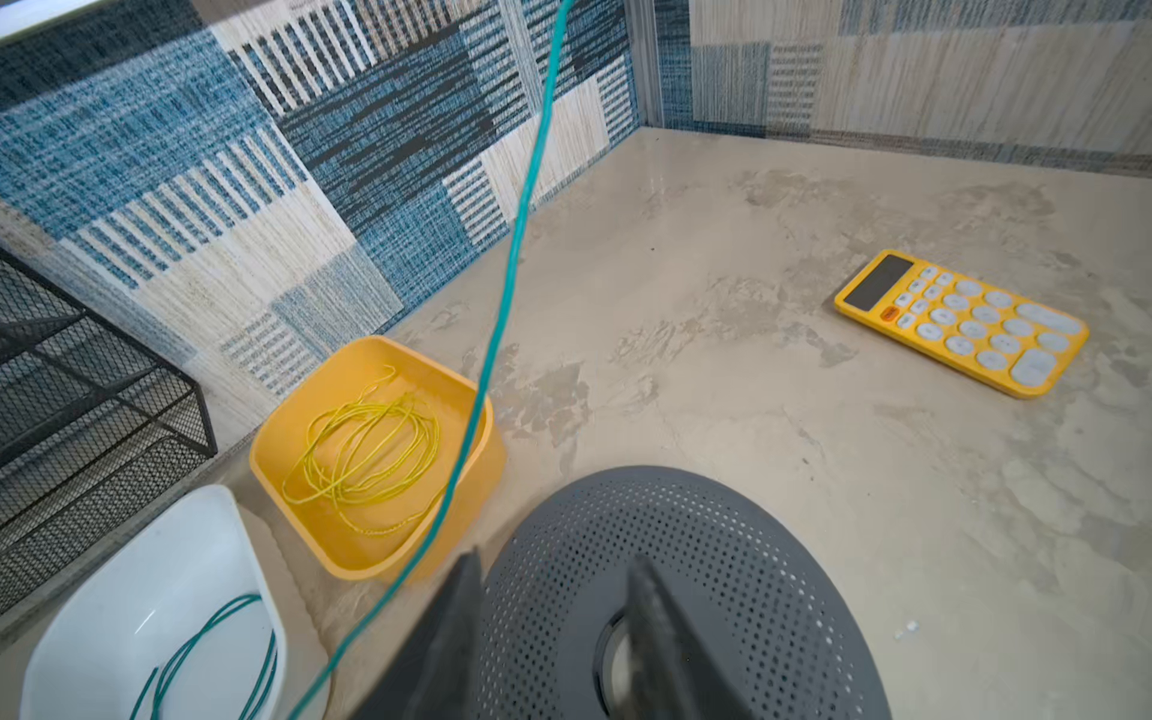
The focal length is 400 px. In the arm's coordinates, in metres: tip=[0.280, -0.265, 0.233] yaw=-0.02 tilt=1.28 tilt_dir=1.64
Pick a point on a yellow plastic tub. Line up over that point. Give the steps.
Yellow plastic tub: pixel (314, 523)
Spot straight below the gripper: (656, 709)
Error right in the image ≈ -0.254 m
Error up in the image ≈ 0.116 m
Image right, in the arm's axes = (cos(yaw), sin(yaw)) = (cos(-0.02), sin(-0.02)) = (1.000, -0.020)
Image up, in the arm's axes = (-sin(yaw), cos(yaw)) = (0.020, 1.000)
Move = error right * image right + error up * image up = -0.254 * (1.000, -0.020) + 0.116 * (0.020, 1.000) = (-0.252, 0.121) m
Goal = tip + move = (0.280, -0.265) + (-0.252, 0.121) = (0.028, -0.144) m
Distance to move = sqrt((-0.252)^2 + 0.121^2) = 0.280 m
Already lined up (within 0.02 m)? 0.280 >= 0.02, so no
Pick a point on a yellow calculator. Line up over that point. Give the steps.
Yellow calculator: pixel (981, 328)
Spot straight below the gripper: (656, 709)
Error right in the image ≈ 0.291 m
Error up in the image ≈ 0.198 m
Image right, in the arm's axes = (cos(yaw), sin(yaw)) = (cos(-0.02), sin(-0.02)) = (1.000, -0.020)
Image up, in the arm's axes = (-sin(yaw), cos(yaw)) = (0.020, 1.000)
Move = error right * image right + error up * image up = 0.291 * (1.000, -0.020) + 0.198 * (0.020, 1.000) = (0.295, 0.192) m
Goal = tip + move = (0.280, -0.265) + (0.295, 0.192) = (0.575, -0.073) m
Distance to move = sqrt(0.295^2 + 0.192^2) = 0.352 m
Already lined up (within 0.02 m)? 0.352 >= 0.02, so no
